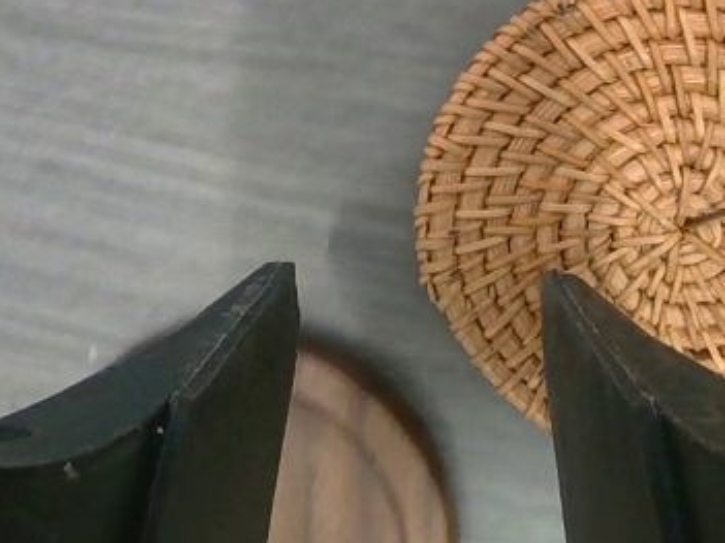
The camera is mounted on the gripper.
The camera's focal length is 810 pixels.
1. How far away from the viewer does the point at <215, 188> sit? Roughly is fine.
17 centimeters
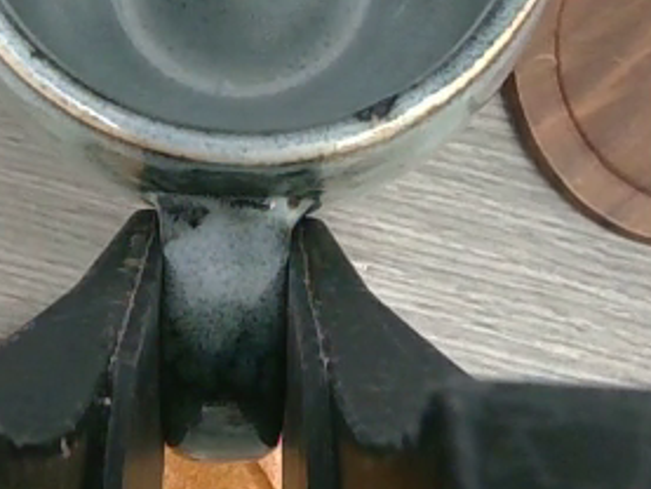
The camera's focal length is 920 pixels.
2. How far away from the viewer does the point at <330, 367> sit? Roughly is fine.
9 centimeters
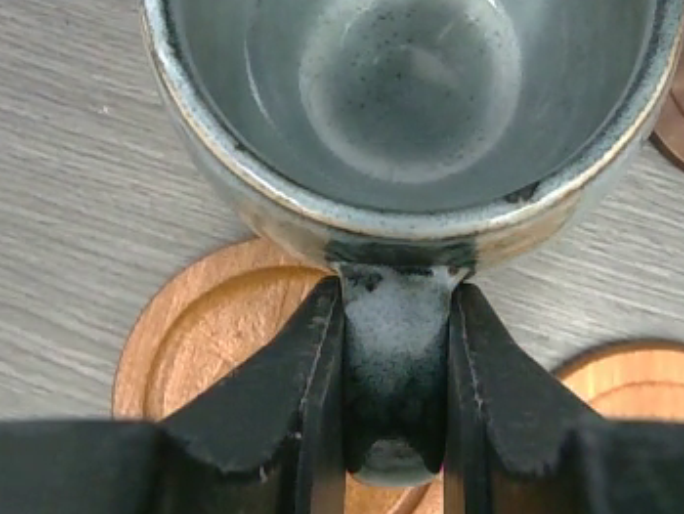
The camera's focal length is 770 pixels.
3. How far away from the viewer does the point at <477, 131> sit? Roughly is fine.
14 centimeters
